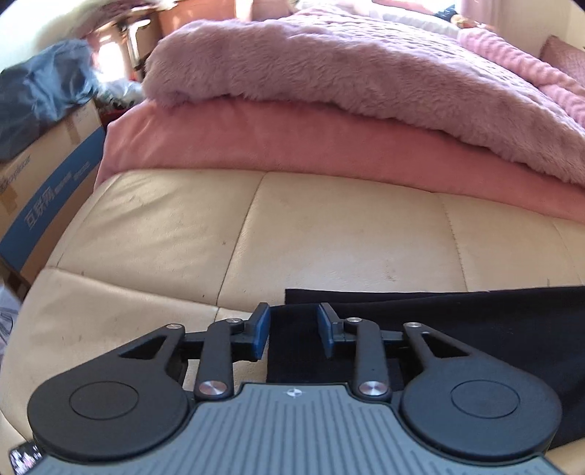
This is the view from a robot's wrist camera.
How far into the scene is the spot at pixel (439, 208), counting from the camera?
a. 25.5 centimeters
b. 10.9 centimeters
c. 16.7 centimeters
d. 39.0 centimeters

a

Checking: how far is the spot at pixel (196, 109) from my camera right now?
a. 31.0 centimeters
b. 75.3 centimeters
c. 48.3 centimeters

a

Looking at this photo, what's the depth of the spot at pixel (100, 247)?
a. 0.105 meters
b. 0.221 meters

b

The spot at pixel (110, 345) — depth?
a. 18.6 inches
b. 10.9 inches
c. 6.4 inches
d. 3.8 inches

c

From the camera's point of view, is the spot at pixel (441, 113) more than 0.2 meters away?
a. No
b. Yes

b

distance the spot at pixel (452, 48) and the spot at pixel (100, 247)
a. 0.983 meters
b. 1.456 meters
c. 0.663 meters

b

